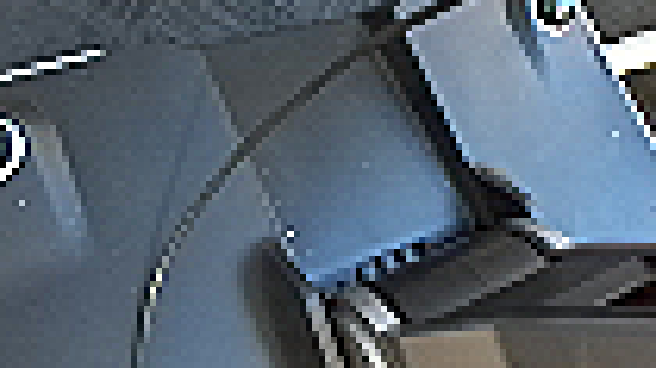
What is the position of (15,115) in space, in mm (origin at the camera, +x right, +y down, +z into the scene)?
(-219, -48, 400)

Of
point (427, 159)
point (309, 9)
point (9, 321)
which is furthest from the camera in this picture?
point (309, 9)

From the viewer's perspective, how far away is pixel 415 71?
53.8cm

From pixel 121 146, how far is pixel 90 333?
13.7 centimetres

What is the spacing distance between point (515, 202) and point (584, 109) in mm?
155

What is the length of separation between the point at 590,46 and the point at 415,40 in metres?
0.217

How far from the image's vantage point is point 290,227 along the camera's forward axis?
465mm

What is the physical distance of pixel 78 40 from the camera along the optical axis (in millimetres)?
678

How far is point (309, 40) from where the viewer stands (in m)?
0.529

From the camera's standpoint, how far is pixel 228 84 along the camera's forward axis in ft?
1.587

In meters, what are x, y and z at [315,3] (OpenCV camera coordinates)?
(-0.017, -0.259, 0.812)

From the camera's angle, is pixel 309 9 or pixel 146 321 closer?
pixel 146 321

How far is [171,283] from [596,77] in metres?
0.485

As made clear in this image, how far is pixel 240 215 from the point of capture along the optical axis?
1.395 ft

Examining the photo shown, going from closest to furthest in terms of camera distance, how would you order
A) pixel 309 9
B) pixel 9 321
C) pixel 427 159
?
pixel 9 321 → pixel 427 159 → pixel 309 9

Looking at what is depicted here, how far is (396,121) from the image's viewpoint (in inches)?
21.13

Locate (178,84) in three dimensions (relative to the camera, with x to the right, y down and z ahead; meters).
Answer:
(-0.119, -0.079, 0.452)

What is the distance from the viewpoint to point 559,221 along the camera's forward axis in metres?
0.521

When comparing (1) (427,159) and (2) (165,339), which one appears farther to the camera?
(1) (427,159)

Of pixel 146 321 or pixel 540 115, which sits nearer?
pixel 146 321

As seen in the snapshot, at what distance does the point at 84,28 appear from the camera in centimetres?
68.5

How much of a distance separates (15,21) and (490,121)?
54.4 cm

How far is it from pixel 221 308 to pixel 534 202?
30.1 cm
